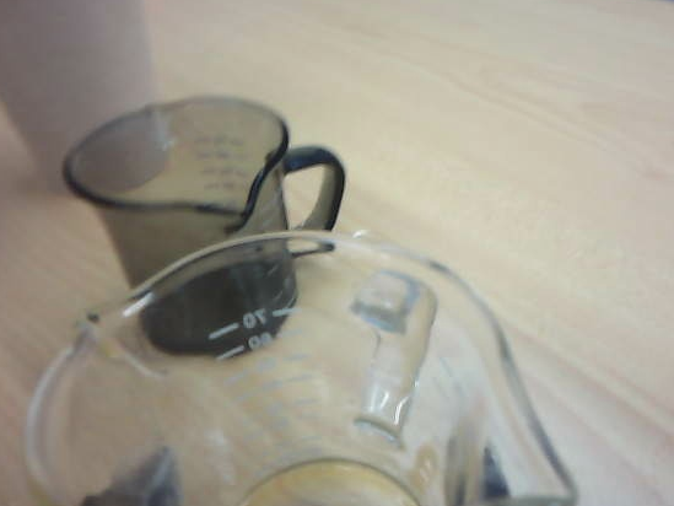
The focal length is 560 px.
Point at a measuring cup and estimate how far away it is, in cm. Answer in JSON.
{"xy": [296, 432], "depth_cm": 15.0}
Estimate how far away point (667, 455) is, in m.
0.15
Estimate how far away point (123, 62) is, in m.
0.22
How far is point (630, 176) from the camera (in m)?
0.24
